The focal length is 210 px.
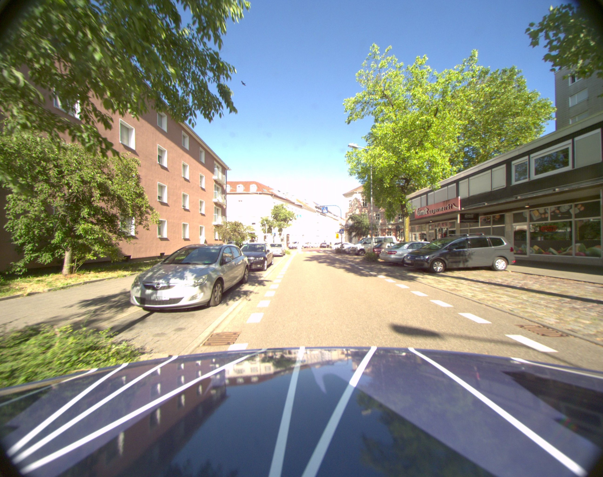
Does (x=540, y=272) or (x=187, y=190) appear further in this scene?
(x=187, y=190)

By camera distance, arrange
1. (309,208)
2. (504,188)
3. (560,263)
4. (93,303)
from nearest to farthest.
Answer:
(93,303) → (560,263) → (504,188) → (309,208)

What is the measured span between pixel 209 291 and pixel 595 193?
51.1 ft

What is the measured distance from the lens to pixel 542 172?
46.2 feet

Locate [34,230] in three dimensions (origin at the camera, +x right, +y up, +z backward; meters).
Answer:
(-8.94, 0.35, -7.05)

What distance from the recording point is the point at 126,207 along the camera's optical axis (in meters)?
8.60

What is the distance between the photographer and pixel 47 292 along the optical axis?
251 inches

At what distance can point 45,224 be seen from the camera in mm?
7365

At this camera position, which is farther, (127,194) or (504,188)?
(504,188)

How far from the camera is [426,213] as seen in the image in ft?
66.0

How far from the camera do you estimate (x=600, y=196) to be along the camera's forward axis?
8.52 meters

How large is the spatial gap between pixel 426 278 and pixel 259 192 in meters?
40.3

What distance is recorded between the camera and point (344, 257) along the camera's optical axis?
21695 millimetres

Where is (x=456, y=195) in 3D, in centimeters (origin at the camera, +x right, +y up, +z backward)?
(1388, 404, -1910)

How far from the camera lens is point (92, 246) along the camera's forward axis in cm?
823

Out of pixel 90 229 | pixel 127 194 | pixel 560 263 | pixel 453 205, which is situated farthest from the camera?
pixel 453 205

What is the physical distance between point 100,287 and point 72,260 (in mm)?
2067

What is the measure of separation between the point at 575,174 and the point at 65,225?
22.7 m

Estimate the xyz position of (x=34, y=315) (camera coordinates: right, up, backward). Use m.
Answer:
(-6.05, -1.66, -4.77)

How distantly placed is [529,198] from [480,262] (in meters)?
7.48

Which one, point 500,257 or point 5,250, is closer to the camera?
point 5,250

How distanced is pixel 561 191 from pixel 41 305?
860 inches

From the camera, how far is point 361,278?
928cm
